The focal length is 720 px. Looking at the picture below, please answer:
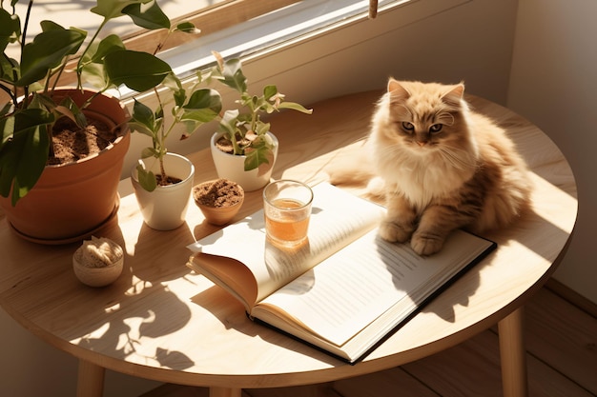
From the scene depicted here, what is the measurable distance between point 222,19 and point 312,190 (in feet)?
1.84

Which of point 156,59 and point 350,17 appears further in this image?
point 350,17

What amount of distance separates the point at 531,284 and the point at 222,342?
1.63ft

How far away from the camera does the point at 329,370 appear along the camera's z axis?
100 centimetres

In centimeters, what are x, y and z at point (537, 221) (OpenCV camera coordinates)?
(43, 4, 129)

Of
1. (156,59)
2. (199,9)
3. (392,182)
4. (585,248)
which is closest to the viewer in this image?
(156,59)

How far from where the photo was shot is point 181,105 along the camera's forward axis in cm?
123

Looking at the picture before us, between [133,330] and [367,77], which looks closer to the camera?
[133,330]

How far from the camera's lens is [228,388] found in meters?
1.10

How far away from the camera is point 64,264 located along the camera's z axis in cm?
121

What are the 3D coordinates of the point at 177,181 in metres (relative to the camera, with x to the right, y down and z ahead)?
(-0.22, -0.03, 1.30)

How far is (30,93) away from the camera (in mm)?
1281

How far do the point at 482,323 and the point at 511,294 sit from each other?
82 millimetres

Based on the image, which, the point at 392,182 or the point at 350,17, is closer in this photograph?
the point at 392,182

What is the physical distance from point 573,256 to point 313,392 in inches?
33.0

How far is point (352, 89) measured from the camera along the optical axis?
1.78 meters

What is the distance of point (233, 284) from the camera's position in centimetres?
113

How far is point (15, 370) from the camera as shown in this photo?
1540 millimetres

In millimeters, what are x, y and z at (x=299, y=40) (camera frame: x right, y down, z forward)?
(3, -356, 1617)

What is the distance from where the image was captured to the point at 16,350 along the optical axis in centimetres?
151

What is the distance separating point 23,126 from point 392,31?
3.37ft

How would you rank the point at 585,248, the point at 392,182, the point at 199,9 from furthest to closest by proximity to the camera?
the point at 585,248 > the point at 199,9 > the point at 392,182

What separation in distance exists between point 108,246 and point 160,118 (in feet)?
0.80
